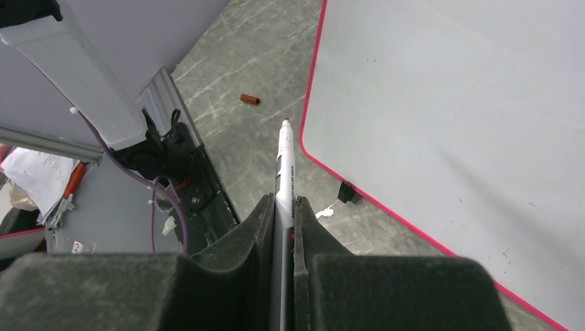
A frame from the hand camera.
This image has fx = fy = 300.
Assess if the spot at pixel [361, 38] is at a larger distance from the camera than the spot at pixel [299, 123]. (yes/no)
no
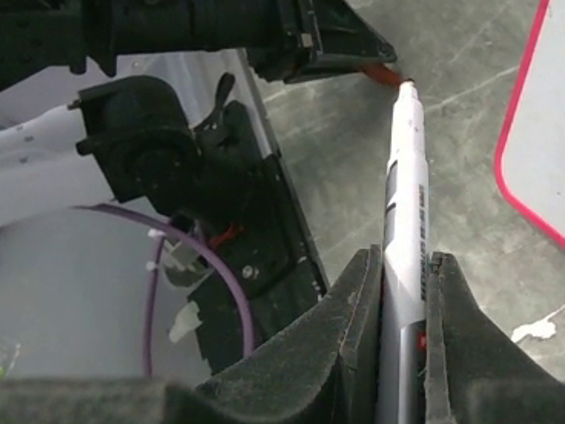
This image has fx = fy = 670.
Assess if the spot at pixel [490, 351] is at a larger distance from the camera than the spot at pixel [36, 255]. (yes/no)
no
